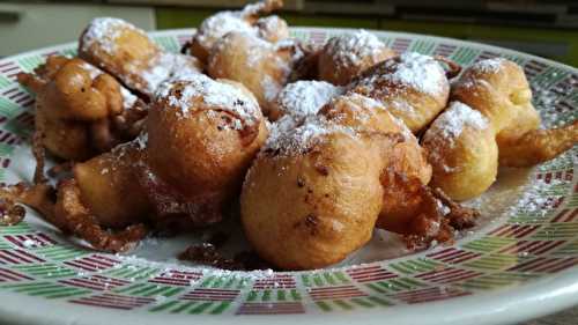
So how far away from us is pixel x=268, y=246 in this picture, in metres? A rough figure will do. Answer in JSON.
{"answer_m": 0.31}

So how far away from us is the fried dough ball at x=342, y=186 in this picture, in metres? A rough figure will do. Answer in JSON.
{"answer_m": 0.30}

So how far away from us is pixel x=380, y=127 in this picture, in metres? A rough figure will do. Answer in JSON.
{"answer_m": 0.32}

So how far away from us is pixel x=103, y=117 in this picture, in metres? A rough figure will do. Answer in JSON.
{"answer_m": 0.39}

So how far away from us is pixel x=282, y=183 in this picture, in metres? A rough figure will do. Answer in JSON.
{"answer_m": 0.30}

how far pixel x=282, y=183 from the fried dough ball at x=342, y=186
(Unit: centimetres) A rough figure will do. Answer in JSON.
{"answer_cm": 2}

